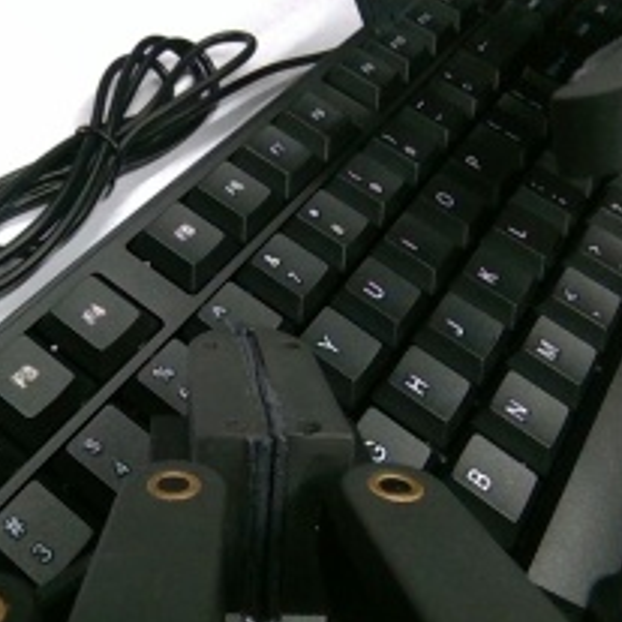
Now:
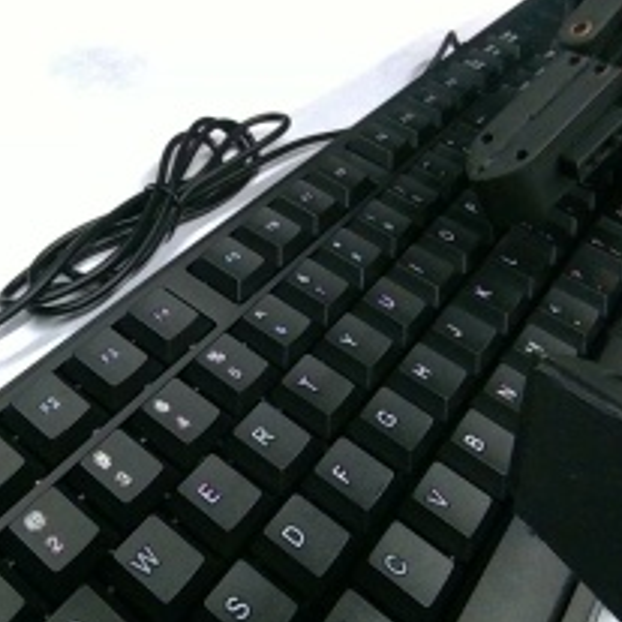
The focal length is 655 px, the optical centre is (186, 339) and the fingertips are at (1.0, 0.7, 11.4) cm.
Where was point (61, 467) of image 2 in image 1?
out of view
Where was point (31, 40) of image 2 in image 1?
out of view
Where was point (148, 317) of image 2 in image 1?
[76, 319]
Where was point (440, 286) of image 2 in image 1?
[437, 268]
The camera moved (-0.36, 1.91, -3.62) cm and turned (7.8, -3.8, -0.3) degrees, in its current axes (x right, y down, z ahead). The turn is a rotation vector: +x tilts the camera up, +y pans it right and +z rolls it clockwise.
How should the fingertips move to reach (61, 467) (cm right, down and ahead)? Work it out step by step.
Match in image 1: out of view, so can't triangulate
Estimated depth ≈ 13.9 cm
Right of the camera = (x - centre x) * depth / focal length = (61 - 186) * 13.9 / 655 = -2.7 cm
Down from the camera = (y - centre y) * depth / focal length = (467 - 339) * 13.9 / 655 = 2.7 cm
From the fingertips = (right, down, depth) - fingertips = (-2.7, 2.7, 13.9) - (1.0, 0.7, 11.4) = (-3.7, 2.0, 2.5) cm
Would the fingertips close on that exact spot? no
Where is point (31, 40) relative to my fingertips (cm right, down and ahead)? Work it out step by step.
Match in image 1: out of view, so can't triangulate
Estimated depth ≈ 30.3 cm
Right of the camera ≈ -7.2 cm
Down from the camera ≈ -14.0 cm
From the fingertips = (right, down, depth) - fingertips = (-7.2, -14.0, 30.3) - (1.0, 0.7, 11.4) = (-8.2, -14.7, 18.9) cm
Would the fingertips close on that exact spot? no
